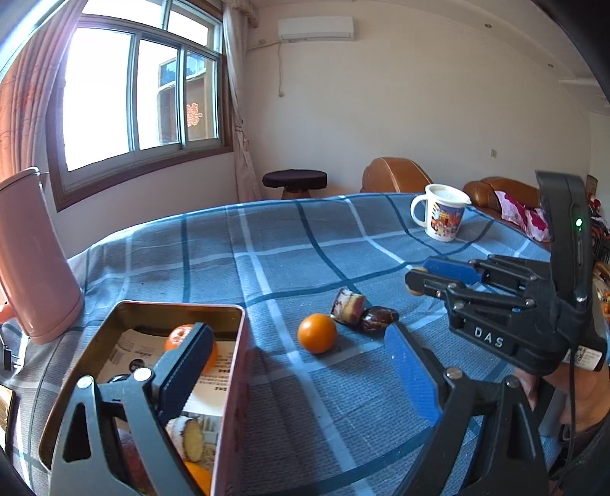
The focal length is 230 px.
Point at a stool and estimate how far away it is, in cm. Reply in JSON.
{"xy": [297, 181], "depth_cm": 194.9}
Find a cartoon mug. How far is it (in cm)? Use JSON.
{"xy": [445, 202], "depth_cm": 36.8}
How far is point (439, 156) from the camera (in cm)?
203.7
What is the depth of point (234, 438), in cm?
10.9
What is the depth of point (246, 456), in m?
0.12
